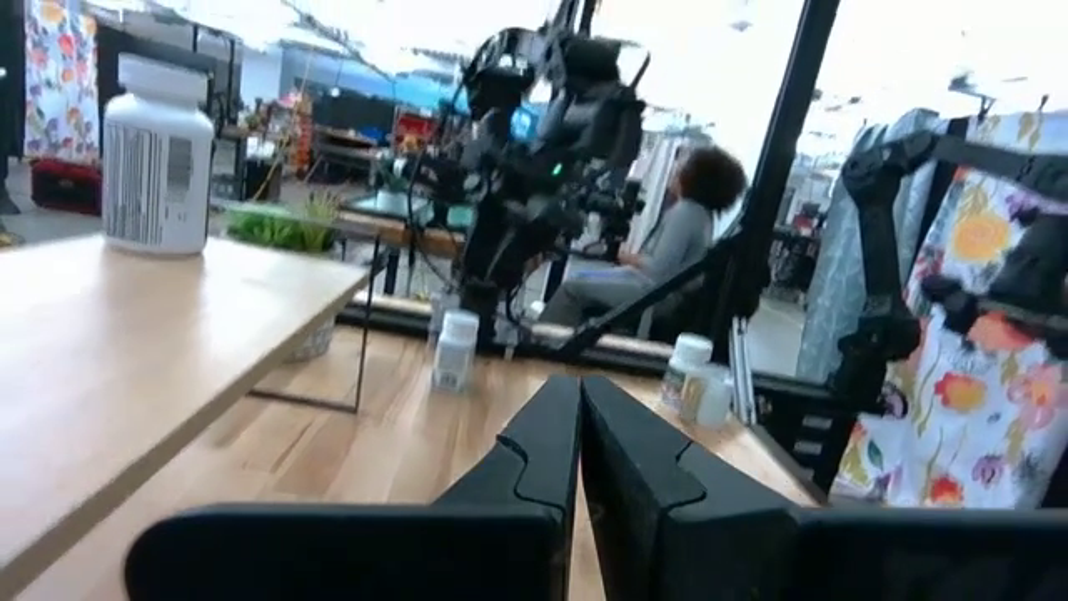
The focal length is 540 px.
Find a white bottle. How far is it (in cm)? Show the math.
Location: (157, 127)
Edge pixels: (150, 252), (162, 64)
Size in pixels = sqrt((162 - 150)^2 + (252 - 64)^2) = 188 px
Actual size: about 13.0 cm
Distance = focal length * actual size / size in pixels = 540 * 13.0 / 188 = 37.3 cm
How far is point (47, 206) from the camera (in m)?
3.645
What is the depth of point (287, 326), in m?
0.318
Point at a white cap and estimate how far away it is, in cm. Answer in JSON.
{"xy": [146, 74], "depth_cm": 36.1}
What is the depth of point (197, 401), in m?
0.219
